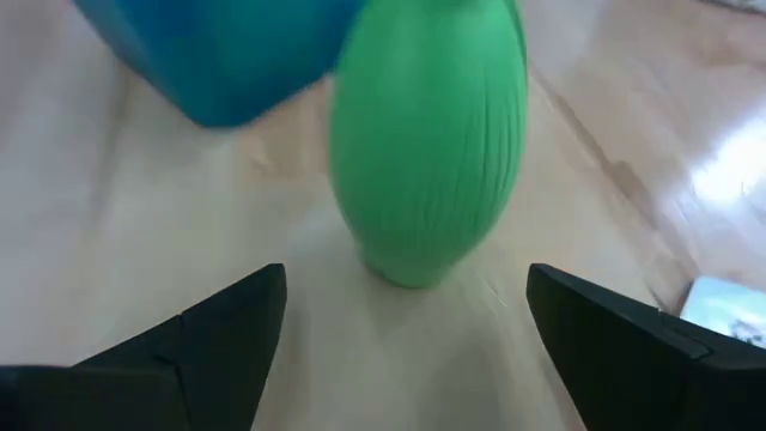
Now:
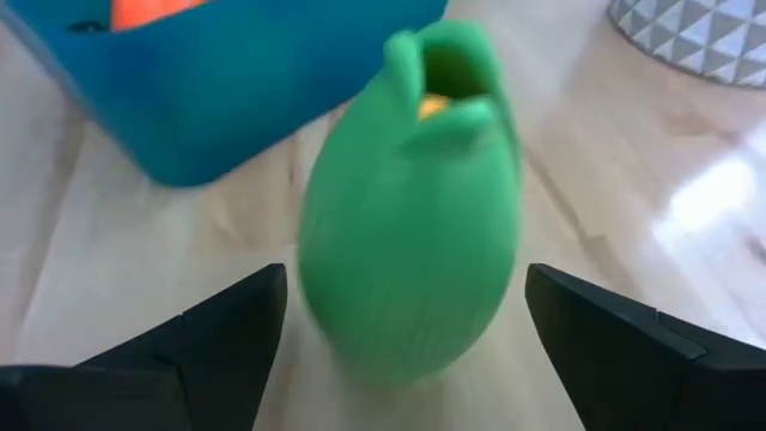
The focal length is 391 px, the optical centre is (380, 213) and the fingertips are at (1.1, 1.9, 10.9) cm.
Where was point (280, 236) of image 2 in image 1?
[313, 166]
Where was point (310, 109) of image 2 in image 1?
[333, 49]
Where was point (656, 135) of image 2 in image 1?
[687, 69]
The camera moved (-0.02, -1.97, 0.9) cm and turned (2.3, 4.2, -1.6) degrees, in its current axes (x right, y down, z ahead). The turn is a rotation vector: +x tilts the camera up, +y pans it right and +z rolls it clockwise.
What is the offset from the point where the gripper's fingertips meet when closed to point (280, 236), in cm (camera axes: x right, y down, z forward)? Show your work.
Match in image 1: (313, 166)
Lens distortion: small
Corrected for the turn = (313, 166) rotated by (-2.3, -4.2, 1.6) degrees = (285, 179)
Disparity in y = 179 − 236 = -57 px
Pixels from centre = 179 − 213 = -34 px
Depth = (focal length × move down − pixels from centre × move ahead) / disparity = (391 × (-1.97) − (-34) × 0.9) / (-57) = (-770.27 − (-30.6)) / (-57) = -739.67 / (-57) = 13.0 cm
Right of the camera = (x − centre x) × depth / focal length = (280 − 380) × 13.0 / 391 = -3.3 cm
Down from the camera = (y − centre y) × depth / focal length = (236 − 213) × 13.0 / 391 = 0.8 cm
From the fingertips = (right, down, depth) − fingertips = (-3.3, 0.8, 13.0) − (1.1, 1.9, 10.9) = (-4.4, -1.1, 2.1) cm
Between the fingers? no
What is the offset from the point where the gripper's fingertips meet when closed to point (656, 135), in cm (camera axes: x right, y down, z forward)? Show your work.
Match in image 1: (687, 69)
Lens distortion: small
Corrected for the turn = (687, 69) rotated by (-2.3, -4.2, 1.6) degrees = (643, 101)
Disparity in y = 101 − 135 = -34 px
Pixels from centre = 101 − 213 = -112 px
Depth = (focal length × move down − pixels from centre × move ahead) / disparity = (391 × (-1.97) − (-112) × 0.9) / (-34) = (-770.27 − (-100.8)) / (-34) = -669.47 / (-34) = 19.7 cm
Right of the camera ≈ 14.1 cm
Down from the camera ≈ -4.0 cm
From the fingertips = (right, down, depth) − fingertips = (14.1, -4.0, 19.7) − (1.1, 1.9, 10.9) = (13.0, -5.9, 8.8) cm
Between the fingers? no
